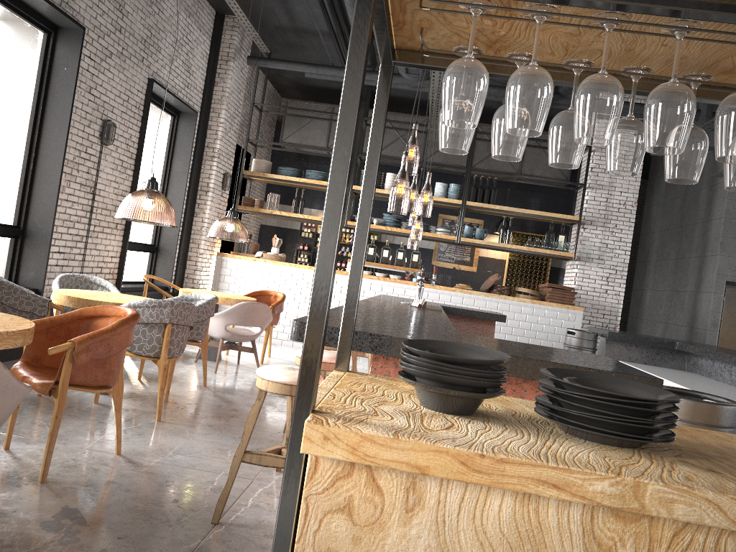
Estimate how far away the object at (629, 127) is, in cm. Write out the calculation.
Edges: (636, 65), (622, 175)
Physical size ≈ 28.4 cm
Apparent size = √((636 - 622)² + (175 - 65)²) = 111 px
Focal length ≈ 640 px
Depth = focal length × physical size / apparent size = 640 × 28.4 / 111 = 163.7 cm
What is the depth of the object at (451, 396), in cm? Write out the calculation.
Edges: (397, 373), (505, 392)
Physical size ≈ 25.8 cm
Apparent size = √((505 - 397)² + (392 - 373)²) = 110 px
Depth = focal length × physical size / apparent size = 640 × 25.8 / 110 = 150.1 cm
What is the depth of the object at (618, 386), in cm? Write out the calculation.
Edges: (544, 374), (677, 395)
Physical size ≈ 30.8 cm
Apparent size = √((677 - 544)² + (395 - 374)²) = 135 px
Depth = focal length × physical size / apparent size = 640 × 30.8 / 135 = 146.0 cm
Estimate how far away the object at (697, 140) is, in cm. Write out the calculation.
Edges: (702, 73), (680, 184)
Physical size ≈ 28.9 cm
Apparent size = √((702 - 680)² + (184 - 73)²) = 113 px
Depth = focal length × physical size / apparent size = 640 × 28.9 / 113 = 163.7 cm
